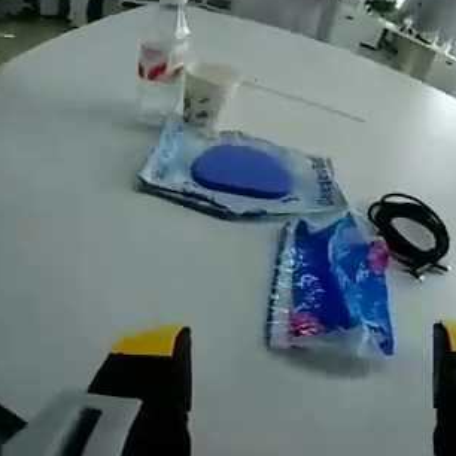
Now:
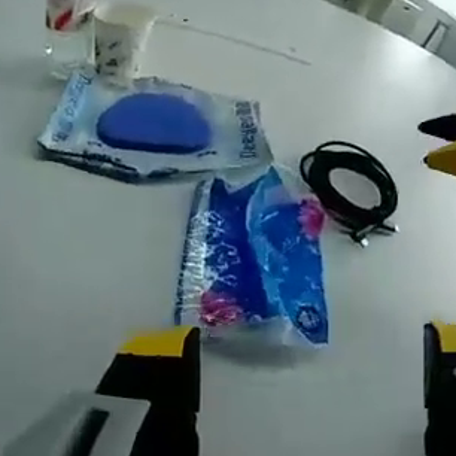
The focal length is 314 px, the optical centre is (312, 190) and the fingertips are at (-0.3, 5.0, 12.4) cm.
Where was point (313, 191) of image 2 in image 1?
[381, 234]
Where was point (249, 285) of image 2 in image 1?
[330, 306]
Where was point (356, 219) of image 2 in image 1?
[415, 259]
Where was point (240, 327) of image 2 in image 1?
[321, 339]
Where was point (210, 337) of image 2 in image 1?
[294, 348]
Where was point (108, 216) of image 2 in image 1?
[206, 246]
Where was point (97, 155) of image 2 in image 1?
[195, 194]
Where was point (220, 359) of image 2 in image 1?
[302, 366]
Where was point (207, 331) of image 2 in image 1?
[294, 342]
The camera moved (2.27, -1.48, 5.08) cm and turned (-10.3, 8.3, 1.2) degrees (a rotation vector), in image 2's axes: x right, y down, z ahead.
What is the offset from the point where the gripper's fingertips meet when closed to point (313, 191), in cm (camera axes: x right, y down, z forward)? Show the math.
Same point in image 1: (381, 234)
Lens distortion: too large to triangulate
Depth ≈ 30.3 cm
Right of the camera = (x - centre x) * depth / focal length = (313 - 312) * 30.3 / 314 = 0.1 cm
Down from the camera = (y - centre y) * depth / focal length = (191 - 190) * 30.3 / 314 = 0.1 cm
From the fingertips = (right, down, depth) - fingertips = (0.1, 0.1, 30.3) - (-0.3, 5.0, 12.4) = (0.4, -4.9, 17.9) cm
Would closing now pinch that exact spot? no
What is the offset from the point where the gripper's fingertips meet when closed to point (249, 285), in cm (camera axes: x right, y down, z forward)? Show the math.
Same point in image 1: (330, 306)
Lens distortion: small
Corrected for the turn = (330, 306) rotated by (10.3, -8.3, -1.2) degrees = (286, 245)
Disparity in y = 245 - 285 = -40 px
Pixels from centre = 245 - 190 = 55 px
Depth = (focal length * move down - pixels from centre * move ahead) / disparity = (314 * (-1.48) - 55 * 5.08) / (-40) = (-464.72 - 279.4) / (-40) = -744.12 / (-40) = 18.6 cm
Right of the camera ≈ -3.9 cm
Down from the camera ≈ 5.9 cm
From the fingertips = (right, down, depth) - fingertips = (-3.9, 5.9, 18.6) - (-0.3, 5.0, 12.4) = (-3.6, 0.9, 6.2) cm
Would closing now pinch that exact spot? no
